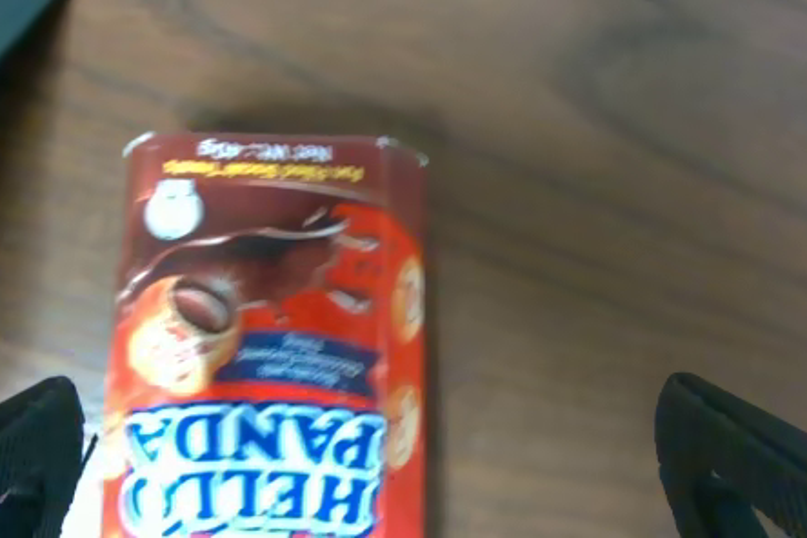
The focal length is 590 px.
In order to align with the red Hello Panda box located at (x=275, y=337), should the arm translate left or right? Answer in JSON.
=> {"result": "left"}
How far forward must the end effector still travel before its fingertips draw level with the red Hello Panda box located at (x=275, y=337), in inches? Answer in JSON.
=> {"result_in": 1.4}
